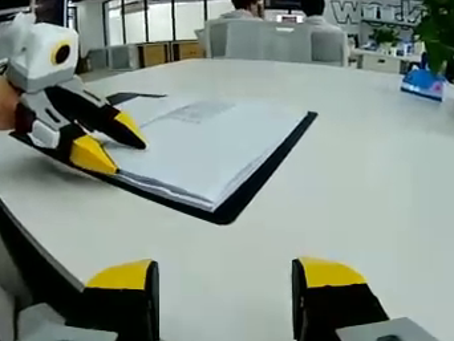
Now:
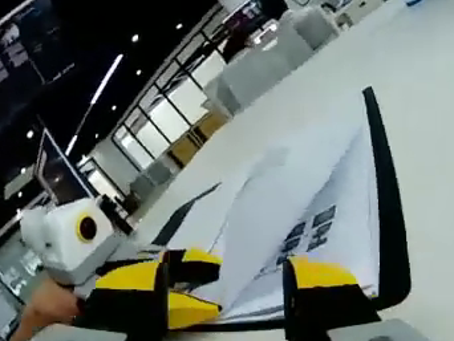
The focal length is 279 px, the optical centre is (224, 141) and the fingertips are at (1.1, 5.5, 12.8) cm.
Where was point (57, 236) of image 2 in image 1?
[35, 46]
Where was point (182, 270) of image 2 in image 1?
[109, 124]
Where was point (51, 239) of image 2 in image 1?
[29, 46]
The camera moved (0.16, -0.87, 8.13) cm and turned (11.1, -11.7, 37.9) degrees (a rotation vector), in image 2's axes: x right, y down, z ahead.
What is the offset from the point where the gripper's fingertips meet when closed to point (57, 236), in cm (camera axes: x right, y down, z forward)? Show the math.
In image 1: (35, 46)
Lens distortion: too large to triangulate
Estimated depth ≈ 18.9 cm
Right of the camera ≈ -13.6 cm
Down from the camera ≈ 7.8 cm
Offset = (right, down, depth) - fingertips = (-13.6, 7.8, 18.9) - (1.1, 5.5, 12.8) = (-14.7, 2.3, 6.1) cm
Between the fingers? no
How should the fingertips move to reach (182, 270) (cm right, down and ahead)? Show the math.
In image 1: (109, 124)
Lens distortion: too large to triangulate
Estimated depth ≈ 23.6 cm
Right of the camera ≈ -3.9 cm
Down from the camera ≈ 11.9 cm
Offset = (right, down, depth) - fingertips = (-3.9, 11.9, 23.6) - (1.1, 5.5, 12.8) = (-5.0, 6.4, 10.8) cm
Between the fingers? no
